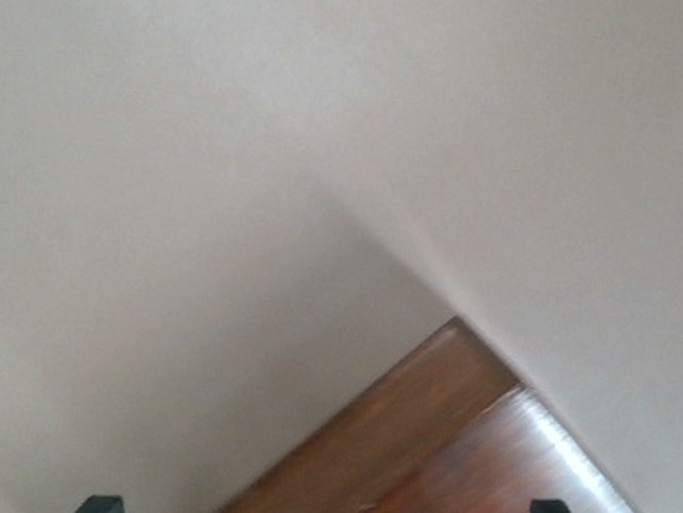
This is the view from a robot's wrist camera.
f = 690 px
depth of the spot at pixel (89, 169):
0.58 metres
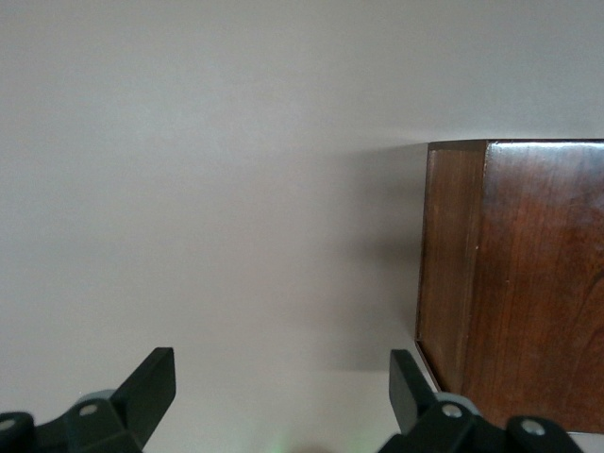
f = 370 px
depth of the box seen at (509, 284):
0.40 metres
